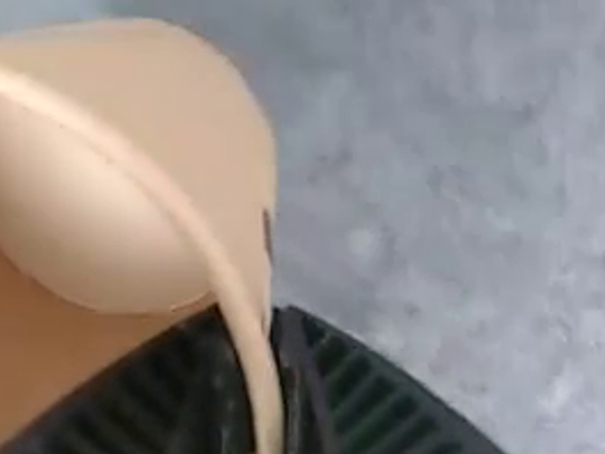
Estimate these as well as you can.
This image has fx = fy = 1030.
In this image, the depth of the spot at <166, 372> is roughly 4.7 in.
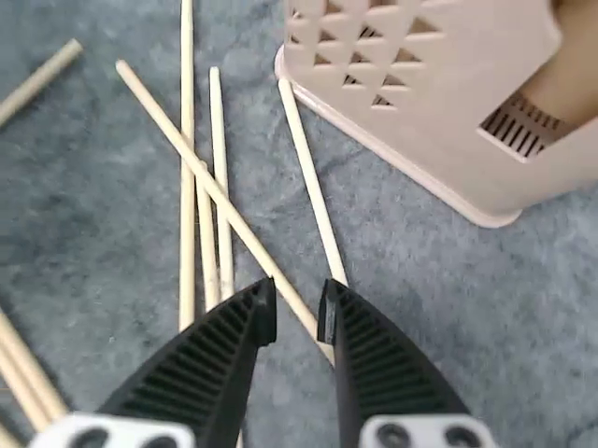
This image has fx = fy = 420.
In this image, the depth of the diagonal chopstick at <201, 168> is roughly 7.6 in.
